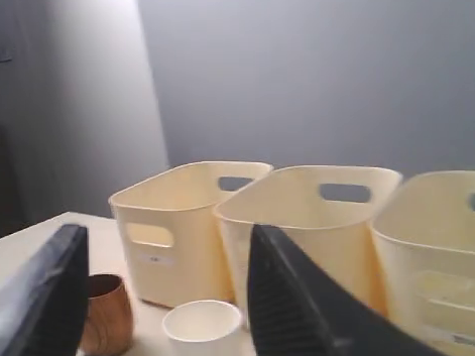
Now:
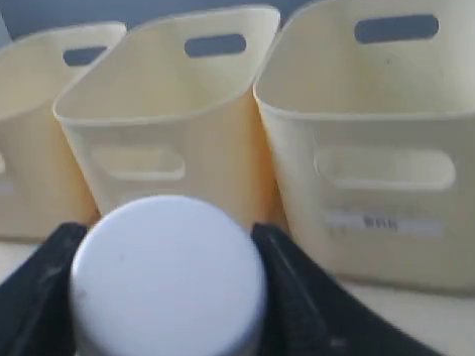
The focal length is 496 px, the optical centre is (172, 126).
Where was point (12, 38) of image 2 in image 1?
[169, 163]
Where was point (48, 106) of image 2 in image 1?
[210, 207]
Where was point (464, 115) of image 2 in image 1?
out of view
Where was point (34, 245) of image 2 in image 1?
hidden
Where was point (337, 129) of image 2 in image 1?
[431, 255]
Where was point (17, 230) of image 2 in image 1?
[165, 301]
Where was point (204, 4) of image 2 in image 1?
[339, 161]
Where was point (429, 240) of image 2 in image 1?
out of view
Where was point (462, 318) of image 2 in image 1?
out of view
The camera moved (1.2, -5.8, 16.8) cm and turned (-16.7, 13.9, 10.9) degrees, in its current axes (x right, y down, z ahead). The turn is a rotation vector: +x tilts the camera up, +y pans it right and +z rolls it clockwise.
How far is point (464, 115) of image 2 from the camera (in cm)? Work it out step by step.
Same point in image 1: out of view, so can't triangulate
Depth ≈ 27.6 cm
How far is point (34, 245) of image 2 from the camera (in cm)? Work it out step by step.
Same point in image 1: hidden, so can't triangulate
Depth ≈ 51.1 cm
